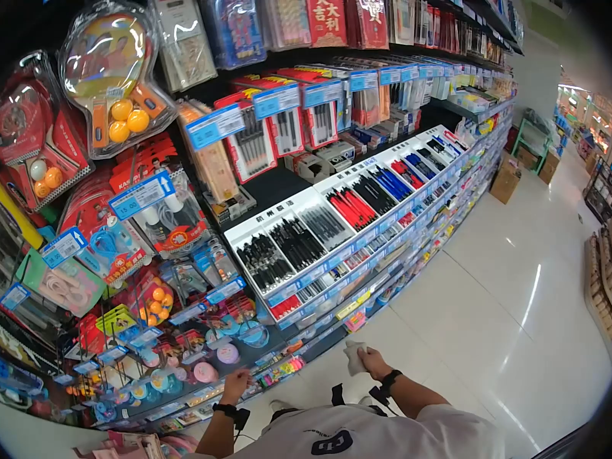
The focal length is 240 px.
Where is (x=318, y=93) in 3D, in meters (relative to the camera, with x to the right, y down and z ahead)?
(0.024, -0.229, 0.350)

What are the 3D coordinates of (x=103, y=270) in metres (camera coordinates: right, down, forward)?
(-0.465, 0.097, 0.388)

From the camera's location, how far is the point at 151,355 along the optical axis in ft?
2.285

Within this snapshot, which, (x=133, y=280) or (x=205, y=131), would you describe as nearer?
(x=205, y=131)

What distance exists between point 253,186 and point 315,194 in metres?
0.249

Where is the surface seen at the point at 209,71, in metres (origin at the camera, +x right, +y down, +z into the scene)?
(-0.177, -0.302, 0.345)

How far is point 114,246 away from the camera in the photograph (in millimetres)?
387

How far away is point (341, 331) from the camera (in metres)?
1.362

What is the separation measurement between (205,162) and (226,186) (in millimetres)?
77

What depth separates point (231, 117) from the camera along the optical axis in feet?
0.939

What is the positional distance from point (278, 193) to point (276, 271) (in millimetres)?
342

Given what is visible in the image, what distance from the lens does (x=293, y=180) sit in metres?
0.891

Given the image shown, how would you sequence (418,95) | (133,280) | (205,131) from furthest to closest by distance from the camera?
(418,95)
(133,280)
(205,131)

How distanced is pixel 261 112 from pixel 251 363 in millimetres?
928

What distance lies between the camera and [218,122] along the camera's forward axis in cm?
28.1

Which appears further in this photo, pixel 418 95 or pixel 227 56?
pixel 418 95

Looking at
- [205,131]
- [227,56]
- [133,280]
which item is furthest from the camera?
[133,280]

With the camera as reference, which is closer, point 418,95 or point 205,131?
point 205,131

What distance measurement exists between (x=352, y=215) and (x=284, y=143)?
275 millimetres

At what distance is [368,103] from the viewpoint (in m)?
0.592

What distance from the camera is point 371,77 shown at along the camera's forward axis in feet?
1.264

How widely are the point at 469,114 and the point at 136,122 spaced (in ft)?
4.459

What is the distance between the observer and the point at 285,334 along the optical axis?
901 mm
